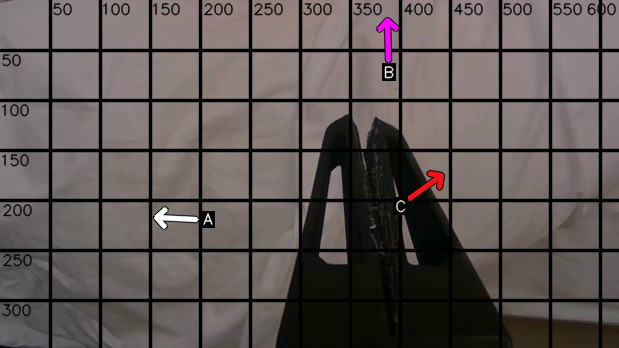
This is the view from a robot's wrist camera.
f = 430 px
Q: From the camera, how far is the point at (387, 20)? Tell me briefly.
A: Looks like 38.8cm.
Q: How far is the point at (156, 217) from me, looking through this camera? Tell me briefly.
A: About 41.5cm from the camera.
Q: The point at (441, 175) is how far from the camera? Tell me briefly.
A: About 34.0cm.
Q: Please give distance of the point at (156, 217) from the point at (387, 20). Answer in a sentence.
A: It comes to 28.2cm.
